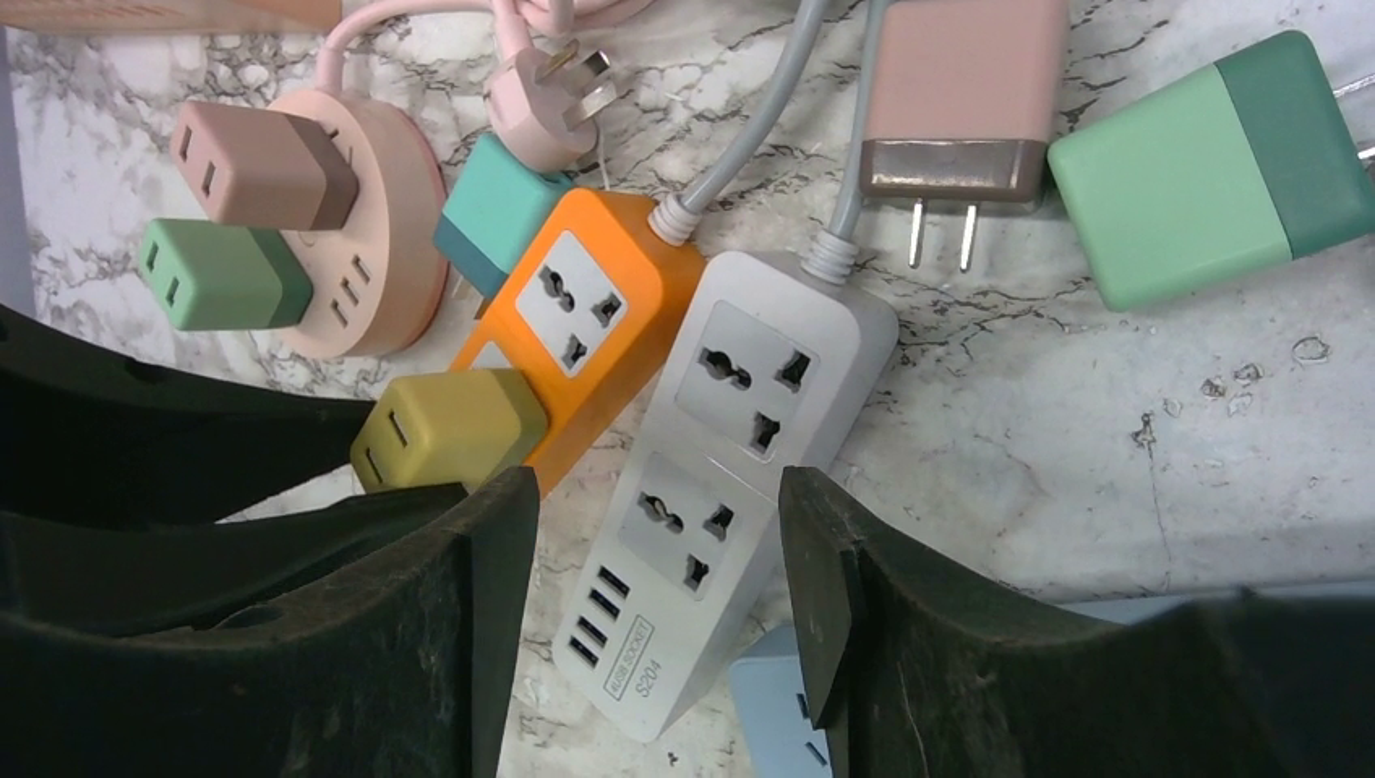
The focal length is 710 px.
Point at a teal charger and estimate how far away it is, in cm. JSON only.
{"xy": [503, 198], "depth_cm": 23.0}
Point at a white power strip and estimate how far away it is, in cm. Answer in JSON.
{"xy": [785, 341], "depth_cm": 18.1}
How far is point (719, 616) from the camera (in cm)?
20.4
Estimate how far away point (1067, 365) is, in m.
0.18
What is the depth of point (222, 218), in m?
0.23
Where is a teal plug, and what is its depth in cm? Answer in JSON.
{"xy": [221, 271], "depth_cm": 26.1}
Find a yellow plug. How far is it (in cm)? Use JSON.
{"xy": [456, 425], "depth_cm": 19.6}
